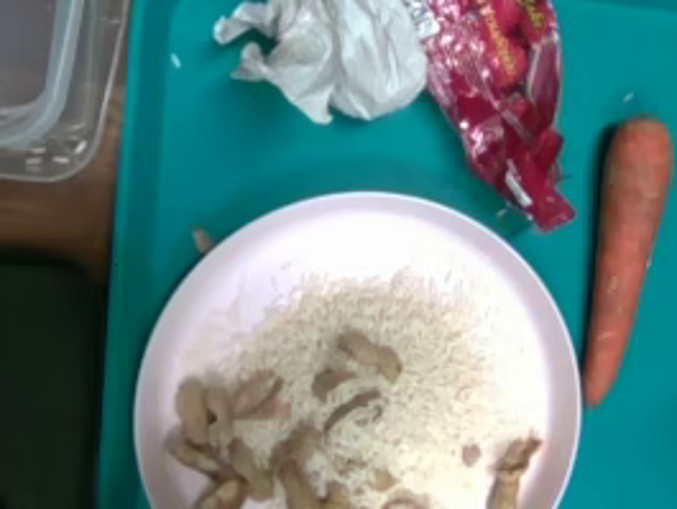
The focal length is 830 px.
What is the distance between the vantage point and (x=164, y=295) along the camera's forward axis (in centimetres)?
36.0

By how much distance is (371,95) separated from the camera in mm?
328

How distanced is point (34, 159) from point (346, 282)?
0.451 ft

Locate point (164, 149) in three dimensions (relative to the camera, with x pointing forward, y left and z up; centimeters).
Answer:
(35.9, 7.2, 4.5)

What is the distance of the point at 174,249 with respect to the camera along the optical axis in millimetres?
360

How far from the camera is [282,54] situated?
0.306 meters

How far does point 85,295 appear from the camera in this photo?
0.354 meters

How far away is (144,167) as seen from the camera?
1.158 feet

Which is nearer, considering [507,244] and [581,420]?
[507,244]

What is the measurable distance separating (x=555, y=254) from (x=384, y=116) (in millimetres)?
103

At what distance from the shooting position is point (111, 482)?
353 millimetres

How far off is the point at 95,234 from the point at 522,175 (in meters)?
0.180

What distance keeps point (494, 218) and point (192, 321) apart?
13.8 centimetres

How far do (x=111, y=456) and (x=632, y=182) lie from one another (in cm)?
24.7

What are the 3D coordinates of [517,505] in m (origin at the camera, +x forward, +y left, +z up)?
(0.365, -0.080, -0.111)

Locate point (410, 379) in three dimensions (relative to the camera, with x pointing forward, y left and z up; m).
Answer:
(0.357, -0.031, -0.054)

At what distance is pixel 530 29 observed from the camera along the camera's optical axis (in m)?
0.345

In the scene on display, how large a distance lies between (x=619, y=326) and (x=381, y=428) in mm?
113

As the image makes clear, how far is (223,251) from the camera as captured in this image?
34.4 centimetres
